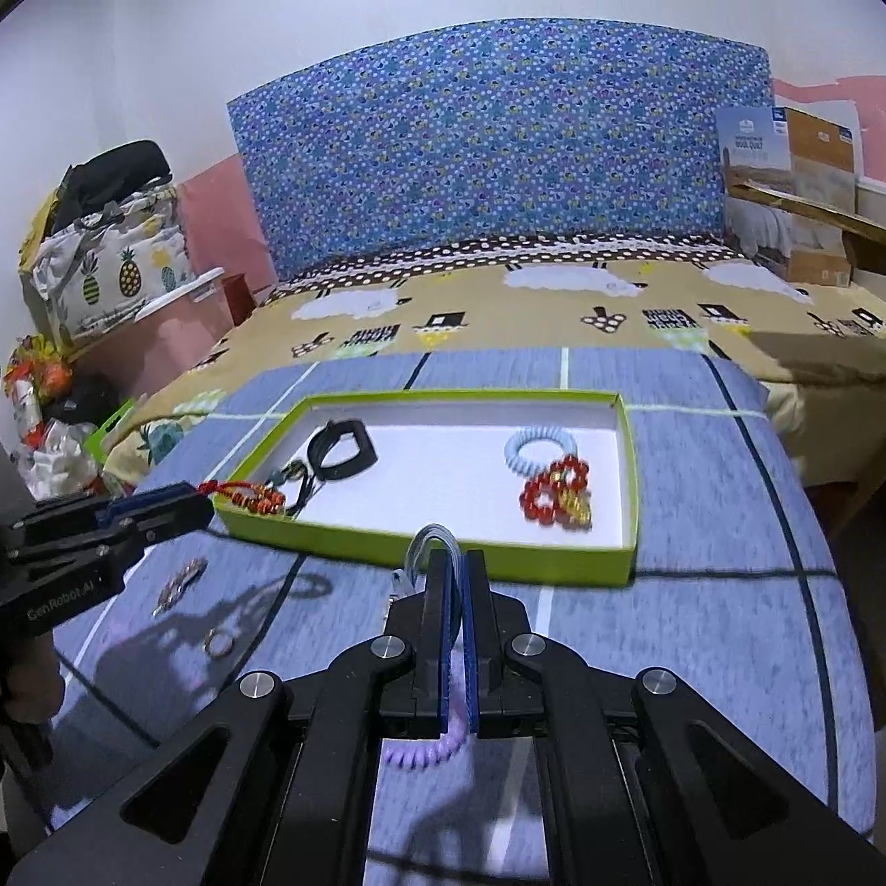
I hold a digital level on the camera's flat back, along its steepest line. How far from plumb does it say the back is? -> 35 degrees
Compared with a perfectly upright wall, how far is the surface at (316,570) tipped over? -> 90 degrees
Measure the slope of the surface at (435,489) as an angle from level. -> 1 degree
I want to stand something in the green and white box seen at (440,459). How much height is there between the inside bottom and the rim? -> 29 mm
